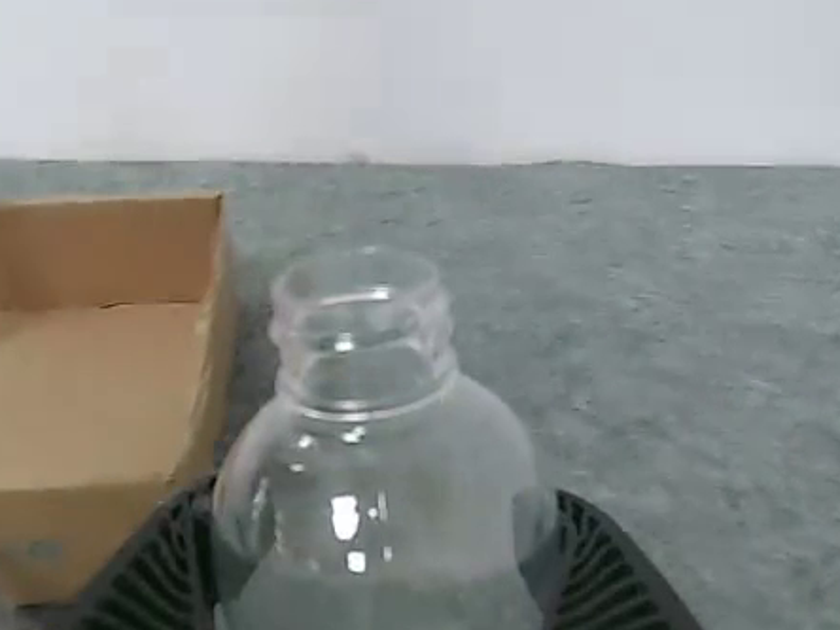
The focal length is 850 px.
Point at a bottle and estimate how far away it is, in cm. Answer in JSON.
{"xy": [386, 519], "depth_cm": 10.2}
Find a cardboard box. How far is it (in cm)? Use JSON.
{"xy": [25, 456], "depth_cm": 34.1}
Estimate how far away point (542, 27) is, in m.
0.455
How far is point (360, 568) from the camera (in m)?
0.101
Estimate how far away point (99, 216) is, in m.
0.373
